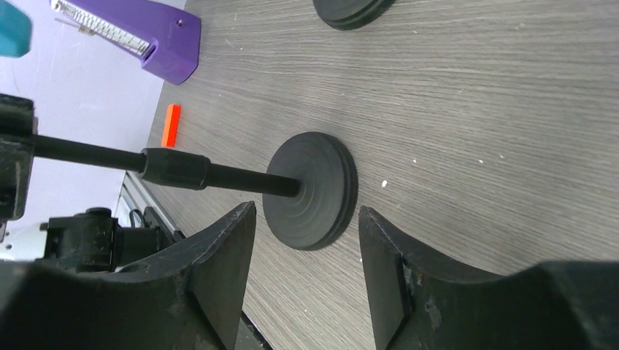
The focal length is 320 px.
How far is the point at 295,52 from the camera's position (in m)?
0.347

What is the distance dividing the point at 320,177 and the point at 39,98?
63.1cm

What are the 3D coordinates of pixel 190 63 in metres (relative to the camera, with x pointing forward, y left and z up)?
(0.529, 0.203, 0.191)

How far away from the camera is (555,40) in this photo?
0.176 meters

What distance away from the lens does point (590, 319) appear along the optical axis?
0.031 metres

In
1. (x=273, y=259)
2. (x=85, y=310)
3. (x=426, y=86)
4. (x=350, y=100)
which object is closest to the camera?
(x=85, y=310)

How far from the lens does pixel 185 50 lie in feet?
1.717

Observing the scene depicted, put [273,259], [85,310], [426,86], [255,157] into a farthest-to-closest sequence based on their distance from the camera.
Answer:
[255,157] > [273,259] > [426,86] > [85,310]

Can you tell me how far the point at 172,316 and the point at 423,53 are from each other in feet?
0.777

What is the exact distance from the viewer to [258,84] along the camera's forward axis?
39.1cm

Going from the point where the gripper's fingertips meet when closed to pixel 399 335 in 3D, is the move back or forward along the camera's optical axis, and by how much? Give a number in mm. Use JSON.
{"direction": "back", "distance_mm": 69}

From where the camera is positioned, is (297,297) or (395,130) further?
(297,297)

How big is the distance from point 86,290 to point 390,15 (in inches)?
11.12

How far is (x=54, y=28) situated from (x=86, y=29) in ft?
0.593

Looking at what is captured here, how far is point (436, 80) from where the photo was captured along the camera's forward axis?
0.735ft

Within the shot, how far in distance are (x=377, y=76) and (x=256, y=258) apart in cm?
22.1

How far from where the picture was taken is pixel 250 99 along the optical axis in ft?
1.306

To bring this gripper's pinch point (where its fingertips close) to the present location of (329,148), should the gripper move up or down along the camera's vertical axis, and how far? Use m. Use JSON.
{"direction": "up", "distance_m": 0.040}

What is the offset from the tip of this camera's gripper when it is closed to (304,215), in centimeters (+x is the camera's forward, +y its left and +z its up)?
(12.8, 0.3, -1.8)

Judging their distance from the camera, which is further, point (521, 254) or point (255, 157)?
point (255, 157)

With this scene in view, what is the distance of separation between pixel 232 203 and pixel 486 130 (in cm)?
29.2

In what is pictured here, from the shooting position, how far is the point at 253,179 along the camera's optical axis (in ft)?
0.799

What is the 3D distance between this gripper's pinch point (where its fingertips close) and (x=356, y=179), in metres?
0.117

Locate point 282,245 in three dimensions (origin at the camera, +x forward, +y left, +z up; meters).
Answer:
(0.314, 0.028, -0.069)

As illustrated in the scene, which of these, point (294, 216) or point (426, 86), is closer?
point (426, 86)

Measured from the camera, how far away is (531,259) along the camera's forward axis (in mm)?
169

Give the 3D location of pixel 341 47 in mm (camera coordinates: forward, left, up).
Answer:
(297, -28, 121)
